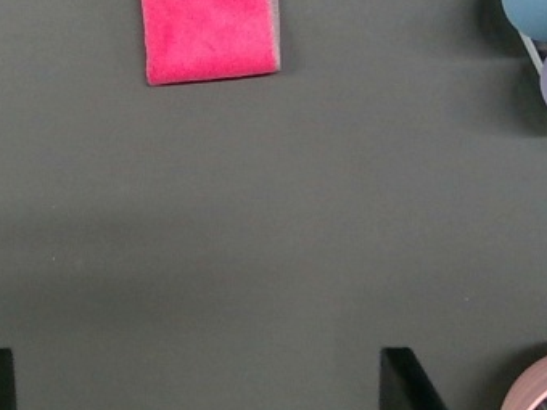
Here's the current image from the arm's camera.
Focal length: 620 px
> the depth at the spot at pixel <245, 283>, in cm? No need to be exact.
62 centimetres
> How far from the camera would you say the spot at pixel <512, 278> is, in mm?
619 millimetres
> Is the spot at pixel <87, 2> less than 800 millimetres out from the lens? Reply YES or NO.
YES
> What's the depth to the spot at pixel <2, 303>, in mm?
621 millimetres
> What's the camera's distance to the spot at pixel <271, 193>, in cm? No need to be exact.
60 centimetres
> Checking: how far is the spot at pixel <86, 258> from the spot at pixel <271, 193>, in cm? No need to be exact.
19 centimetres
